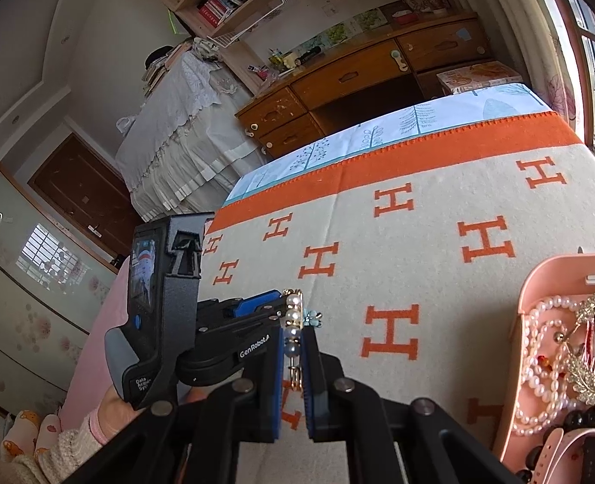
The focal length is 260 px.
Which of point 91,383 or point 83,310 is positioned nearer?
point 91,383

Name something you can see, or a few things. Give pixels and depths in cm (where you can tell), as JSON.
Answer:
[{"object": "pearl pin", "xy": [292, 333], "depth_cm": 11.8}, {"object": "pale strap", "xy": [560, 451]}, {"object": "blue flower clip", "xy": [313, 315], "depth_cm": 23.4}, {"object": "pink tray", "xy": [547, 274]}]

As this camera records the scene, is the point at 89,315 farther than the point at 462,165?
Yes

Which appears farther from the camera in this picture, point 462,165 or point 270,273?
point 270,273

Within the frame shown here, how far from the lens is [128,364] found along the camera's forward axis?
0.388ft

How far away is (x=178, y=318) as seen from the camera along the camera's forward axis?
13.7 cm

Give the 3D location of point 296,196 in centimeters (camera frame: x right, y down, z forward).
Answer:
(-0.1, -7.1, 40.5)

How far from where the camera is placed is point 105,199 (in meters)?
2.660

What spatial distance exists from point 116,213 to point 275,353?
3.537 metres

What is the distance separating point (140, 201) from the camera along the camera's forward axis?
2021 millimetres

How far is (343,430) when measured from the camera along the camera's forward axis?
62 millimetres

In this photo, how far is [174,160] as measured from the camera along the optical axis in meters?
1.478

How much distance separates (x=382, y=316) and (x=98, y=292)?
2867 millimetres

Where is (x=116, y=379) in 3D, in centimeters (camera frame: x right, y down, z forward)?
(-10.8, 8.0, 11.3)

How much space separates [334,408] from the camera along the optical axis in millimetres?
69

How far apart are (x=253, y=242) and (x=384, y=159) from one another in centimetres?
22.6

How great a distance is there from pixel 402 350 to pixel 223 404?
0.489ft

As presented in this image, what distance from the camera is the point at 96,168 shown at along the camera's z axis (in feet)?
8.350
